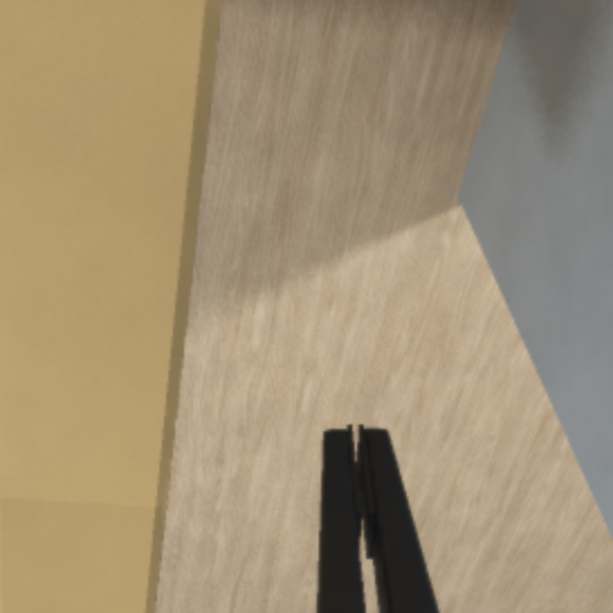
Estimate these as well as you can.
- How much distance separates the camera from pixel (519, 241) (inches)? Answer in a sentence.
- Pixel (519, 241) appears at a camera distance of 26.7 in.
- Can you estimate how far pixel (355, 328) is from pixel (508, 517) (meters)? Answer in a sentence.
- Measured point to point, pixel (508, 517) and pixel (355, 328) are 0.418 m apart.
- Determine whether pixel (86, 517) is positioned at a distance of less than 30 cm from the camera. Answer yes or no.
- Yes.
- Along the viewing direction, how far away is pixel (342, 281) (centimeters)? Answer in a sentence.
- Pixel (342, 281) appears at a camera distance of 91.0 cm.
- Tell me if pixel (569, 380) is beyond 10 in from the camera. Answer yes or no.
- Yes.
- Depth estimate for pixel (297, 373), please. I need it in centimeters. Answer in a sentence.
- From where the picture was taken, pixel (297, 373) is about 98.8 cm away.
